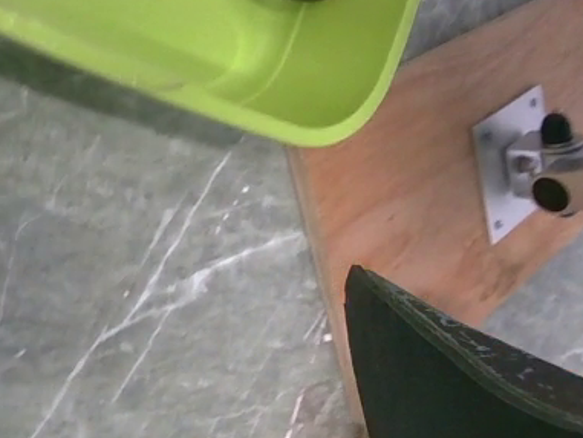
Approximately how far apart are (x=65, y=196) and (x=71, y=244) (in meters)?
0.02

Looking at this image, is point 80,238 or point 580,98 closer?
point 80,238

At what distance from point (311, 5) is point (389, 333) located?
0.30m

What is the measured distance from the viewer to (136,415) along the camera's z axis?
354 millimetres

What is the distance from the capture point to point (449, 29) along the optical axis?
0.51 meters

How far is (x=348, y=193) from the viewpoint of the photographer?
433mm

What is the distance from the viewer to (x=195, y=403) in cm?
38.1

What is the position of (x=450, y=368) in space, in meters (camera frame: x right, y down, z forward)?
(0.021, 0.020, 0.096)

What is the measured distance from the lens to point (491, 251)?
1.842 feet

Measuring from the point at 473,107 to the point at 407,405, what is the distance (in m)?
0.44

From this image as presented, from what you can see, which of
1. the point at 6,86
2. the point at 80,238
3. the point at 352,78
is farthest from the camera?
the point at 352,78

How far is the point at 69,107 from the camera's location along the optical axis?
30.4 cm

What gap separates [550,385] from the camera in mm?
90

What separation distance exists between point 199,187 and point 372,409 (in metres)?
0.25

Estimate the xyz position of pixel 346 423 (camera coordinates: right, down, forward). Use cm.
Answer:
(3.6, 14.3, 47.9)

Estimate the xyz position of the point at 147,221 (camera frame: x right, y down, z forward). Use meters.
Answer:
(-0.077, 0.001, 0.343)

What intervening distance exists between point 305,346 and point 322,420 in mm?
59

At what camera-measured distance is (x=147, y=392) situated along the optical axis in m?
0.36

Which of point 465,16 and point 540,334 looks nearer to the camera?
point 465,16

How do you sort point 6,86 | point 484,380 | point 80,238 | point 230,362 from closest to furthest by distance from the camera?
point 484,380
point 6,86
point 80,238
point 230,362

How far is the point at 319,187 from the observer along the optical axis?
1.354 ft

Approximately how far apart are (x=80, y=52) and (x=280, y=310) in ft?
0.79

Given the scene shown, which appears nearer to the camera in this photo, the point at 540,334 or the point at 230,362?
the point at 230,362
